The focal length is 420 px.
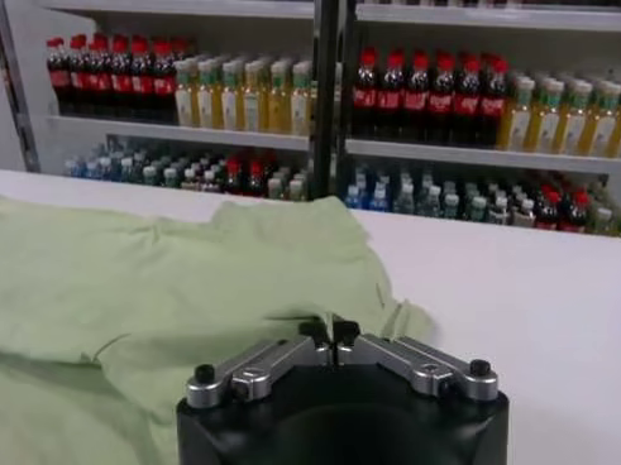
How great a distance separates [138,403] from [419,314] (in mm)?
222

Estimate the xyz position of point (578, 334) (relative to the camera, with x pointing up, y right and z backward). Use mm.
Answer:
(-85, 225, -344)

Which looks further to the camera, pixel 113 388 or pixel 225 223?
pixel 225 223

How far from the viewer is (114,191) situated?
1.951 feet

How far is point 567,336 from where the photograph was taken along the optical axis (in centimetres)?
34.0

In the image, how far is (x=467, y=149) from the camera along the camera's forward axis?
3.797ft

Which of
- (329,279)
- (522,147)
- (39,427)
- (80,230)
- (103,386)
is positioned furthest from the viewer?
(522,147)

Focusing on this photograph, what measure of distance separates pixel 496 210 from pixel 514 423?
106.5 centimetres

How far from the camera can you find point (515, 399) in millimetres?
279

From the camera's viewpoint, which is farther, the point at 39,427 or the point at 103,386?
the point at 103,386

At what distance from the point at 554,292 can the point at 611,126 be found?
0.961 meters

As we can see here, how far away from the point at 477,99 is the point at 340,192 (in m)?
0.463

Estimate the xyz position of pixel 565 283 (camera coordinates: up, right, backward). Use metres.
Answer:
(-0.052, 0.258, -0.415)

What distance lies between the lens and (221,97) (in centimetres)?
127.3

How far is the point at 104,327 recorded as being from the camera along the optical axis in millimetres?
331

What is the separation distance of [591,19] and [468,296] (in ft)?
3.298

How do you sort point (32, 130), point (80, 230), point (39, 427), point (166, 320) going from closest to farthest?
1. point (39, 427)
2. point (166, 320)
3. point (80, 230)
4. point (32, 130)

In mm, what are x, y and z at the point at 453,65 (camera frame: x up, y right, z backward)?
(463, 396, -1154)

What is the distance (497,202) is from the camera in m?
1.221

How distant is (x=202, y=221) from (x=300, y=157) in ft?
3.328

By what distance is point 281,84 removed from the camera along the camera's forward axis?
1.240 m

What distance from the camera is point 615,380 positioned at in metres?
0.298

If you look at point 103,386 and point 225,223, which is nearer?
point 103,386
